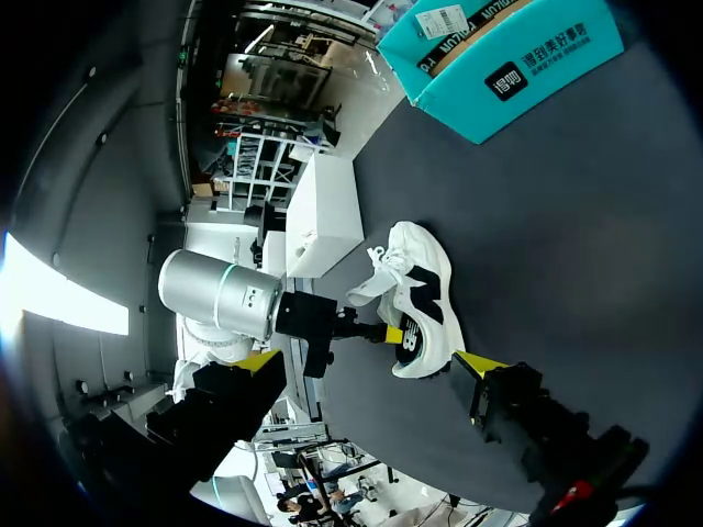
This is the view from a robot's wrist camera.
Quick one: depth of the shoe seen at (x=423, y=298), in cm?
Approximately 36.0 cm.
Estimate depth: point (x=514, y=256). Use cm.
That's 28.4 cm.
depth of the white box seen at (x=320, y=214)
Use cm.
58.9 cm or so.
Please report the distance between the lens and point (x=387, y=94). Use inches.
It's roughly 75.9 in from the lens.
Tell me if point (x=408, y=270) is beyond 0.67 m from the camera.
no
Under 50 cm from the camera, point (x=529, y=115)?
yes
